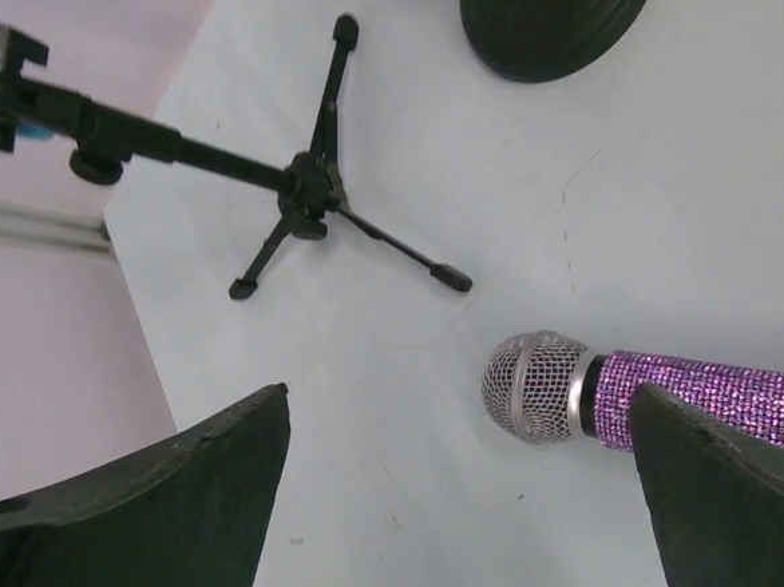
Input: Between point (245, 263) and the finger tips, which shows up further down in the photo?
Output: the finger tips
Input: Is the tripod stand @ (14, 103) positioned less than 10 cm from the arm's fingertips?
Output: no
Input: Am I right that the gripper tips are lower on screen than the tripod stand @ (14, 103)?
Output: yes
